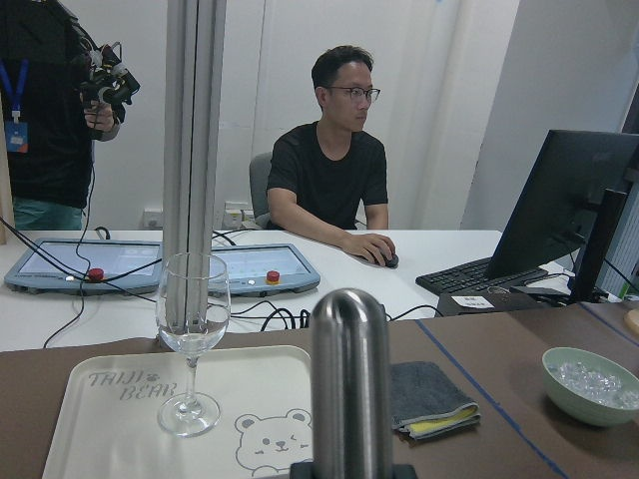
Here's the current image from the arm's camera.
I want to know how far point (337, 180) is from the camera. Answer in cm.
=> 153.1cm
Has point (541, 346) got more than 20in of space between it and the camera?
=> yes
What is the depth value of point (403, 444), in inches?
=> 21.7in
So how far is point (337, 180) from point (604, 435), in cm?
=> 107.7cm
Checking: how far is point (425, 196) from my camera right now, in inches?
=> 101.8in
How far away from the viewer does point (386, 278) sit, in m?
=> 1.206m
